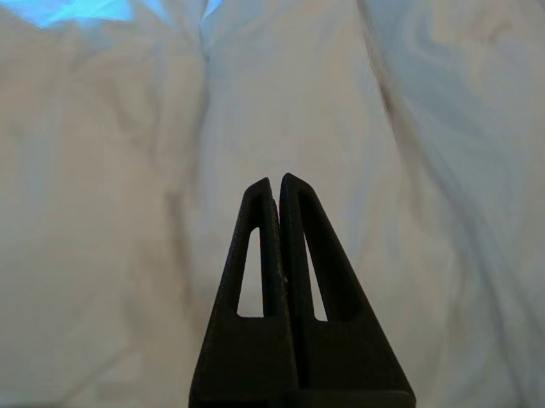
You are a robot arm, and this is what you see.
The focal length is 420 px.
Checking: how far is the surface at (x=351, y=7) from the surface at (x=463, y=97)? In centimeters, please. 20.3 centimeters
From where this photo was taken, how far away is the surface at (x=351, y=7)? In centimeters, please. 58.1 centimeters
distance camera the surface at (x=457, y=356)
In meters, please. 0.422 meters
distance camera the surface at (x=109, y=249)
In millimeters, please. 327 millimeters
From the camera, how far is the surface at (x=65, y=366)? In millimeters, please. 292 millimeters
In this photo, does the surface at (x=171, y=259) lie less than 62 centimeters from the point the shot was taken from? Yes
